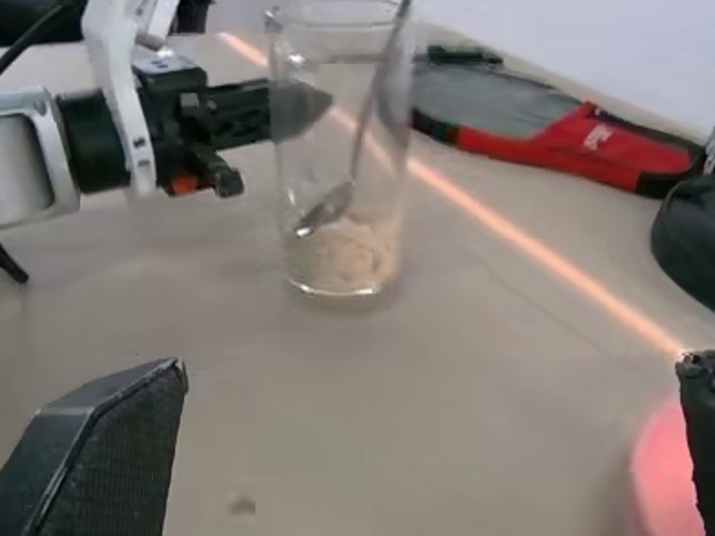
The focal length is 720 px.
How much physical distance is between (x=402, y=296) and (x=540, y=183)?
20.9cm

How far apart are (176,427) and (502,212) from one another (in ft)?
1.408

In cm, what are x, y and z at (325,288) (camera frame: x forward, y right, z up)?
(38.9, -1.7, -1.2)

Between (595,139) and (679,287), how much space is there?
0.633 feet

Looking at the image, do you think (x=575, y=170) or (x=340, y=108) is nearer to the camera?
(x=340, y=108)

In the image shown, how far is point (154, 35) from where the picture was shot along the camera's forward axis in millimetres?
326

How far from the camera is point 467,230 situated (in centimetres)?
47.3

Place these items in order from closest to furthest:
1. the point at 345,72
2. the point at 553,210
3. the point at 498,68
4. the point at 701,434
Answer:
the point at 701,434 < the point at 345,72 < the point at 553,210 < the point at 498,68

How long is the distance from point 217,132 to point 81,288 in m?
0.110

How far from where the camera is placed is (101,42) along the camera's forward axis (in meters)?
0.322

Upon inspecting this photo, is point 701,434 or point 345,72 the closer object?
point 701,434

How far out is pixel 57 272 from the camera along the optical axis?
1.282ft

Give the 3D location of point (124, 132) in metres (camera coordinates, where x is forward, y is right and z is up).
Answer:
(0.335, -0.106, 0.062)

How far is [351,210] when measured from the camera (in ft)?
1.190

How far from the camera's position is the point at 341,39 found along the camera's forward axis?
32.0 centimetres

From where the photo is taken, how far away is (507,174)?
56.4cm

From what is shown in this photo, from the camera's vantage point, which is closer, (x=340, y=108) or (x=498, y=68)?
(x=340, y=108)

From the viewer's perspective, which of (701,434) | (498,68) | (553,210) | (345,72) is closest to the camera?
(701,434)

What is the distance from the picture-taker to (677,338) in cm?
38.7

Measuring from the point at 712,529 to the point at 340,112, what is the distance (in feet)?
0.907

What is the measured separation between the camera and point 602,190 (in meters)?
0.550

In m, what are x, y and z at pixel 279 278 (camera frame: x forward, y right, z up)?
(0.402, -0.043, -0.006)
